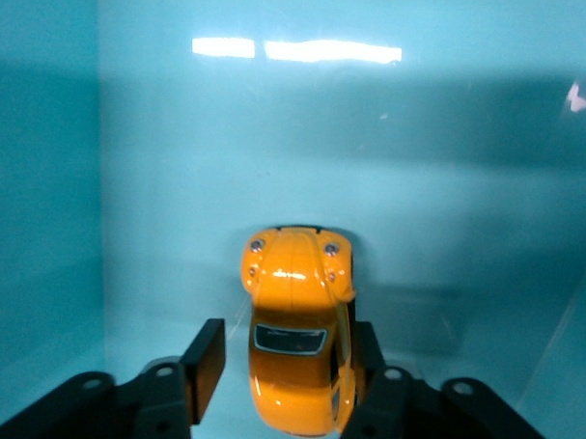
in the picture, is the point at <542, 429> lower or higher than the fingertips lower
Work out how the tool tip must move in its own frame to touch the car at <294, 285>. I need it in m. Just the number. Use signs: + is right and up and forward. 0.004, 0.035, -0.016
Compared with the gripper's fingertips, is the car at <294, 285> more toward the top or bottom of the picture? top
